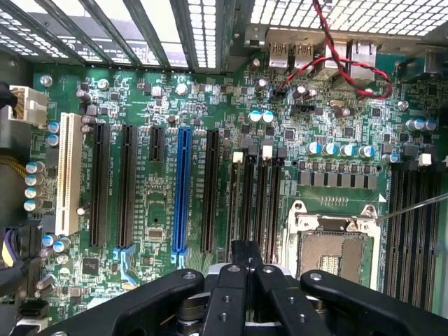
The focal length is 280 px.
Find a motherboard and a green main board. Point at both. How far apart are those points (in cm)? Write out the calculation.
Motherboard: pixel (169, 166), depth ≈ 20.6 cm
Green main board: pixel (218, 101), depth ≈ 20.6 cm
Offset in the image plane ≈ 6.1 cm
Depth offset = 20.6 - 20.6 = 0.0 cm
Distance = sqrt(offset in the image plane^2 + depth offset^2) = sqrt(6.1^2 + 0.0^2) = 6.1 cm
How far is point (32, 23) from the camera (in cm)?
14.3
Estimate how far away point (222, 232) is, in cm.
20.8
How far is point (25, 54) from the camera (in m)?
0.186
